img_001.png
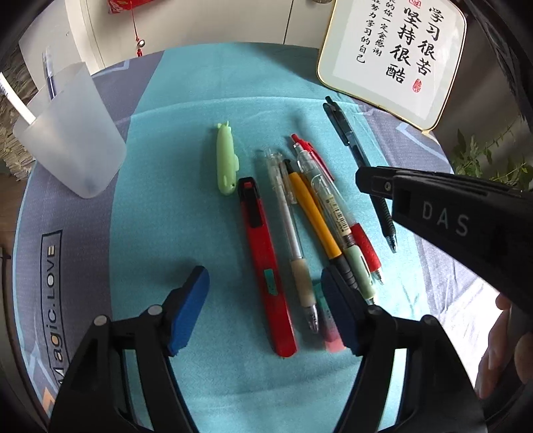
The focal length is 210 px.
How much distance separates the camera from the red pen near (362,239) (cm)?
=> The red pen near (362,239) sits about 13.4 cm away.
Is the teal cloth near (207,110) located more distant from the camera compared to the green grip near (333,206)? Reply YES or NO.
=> YES
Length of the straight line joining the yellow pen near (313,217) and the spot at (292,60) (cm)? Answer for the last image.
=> About 24.1 cm, straight-line.
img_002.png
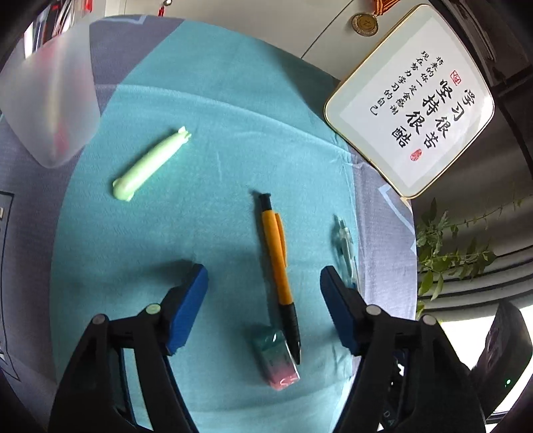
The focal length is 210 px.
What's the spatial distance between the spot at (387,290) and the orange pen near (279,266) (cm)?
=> roughly 15.5 cm
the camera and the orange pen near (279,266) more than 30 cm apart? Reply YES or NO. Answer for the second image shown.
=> NO
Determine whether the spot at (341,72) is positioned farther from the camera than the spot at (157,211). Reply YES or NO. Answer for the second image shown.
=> YES
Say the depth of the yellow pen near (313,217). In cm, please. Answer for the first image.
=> The yellow pen near (313,217) sits about 14.0 cm away.
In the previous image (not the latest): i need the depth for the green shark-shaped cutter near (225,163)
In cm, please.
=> 13.9 cm from the camera.
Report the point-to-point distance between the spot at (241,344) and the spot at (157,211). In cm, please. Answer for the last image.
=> 10.3 cm or so.
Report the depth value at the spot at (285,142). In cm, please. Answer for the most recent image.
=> It's roughly 17.9 cm from the lens.
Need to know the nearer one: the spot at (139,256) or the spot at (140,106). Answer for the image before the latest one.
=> Closer: the spot at (139,256)
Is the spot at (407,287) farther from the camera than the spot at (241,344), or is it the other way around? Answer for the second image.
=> Probably the spot at (407,287).
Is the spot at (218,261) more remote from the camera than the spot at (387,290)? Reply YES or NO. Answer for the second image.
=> NO
